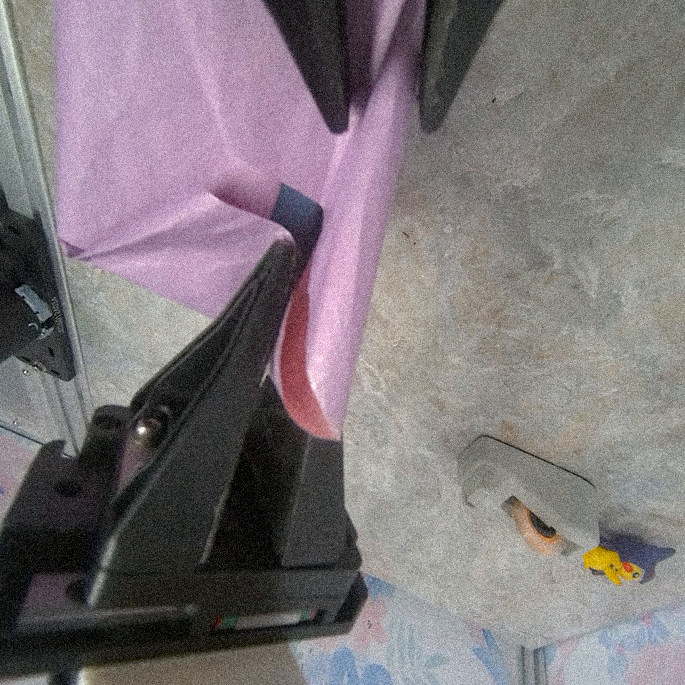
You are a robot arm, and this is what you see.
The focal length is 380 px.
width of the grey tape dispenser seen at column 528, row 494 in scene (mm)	59
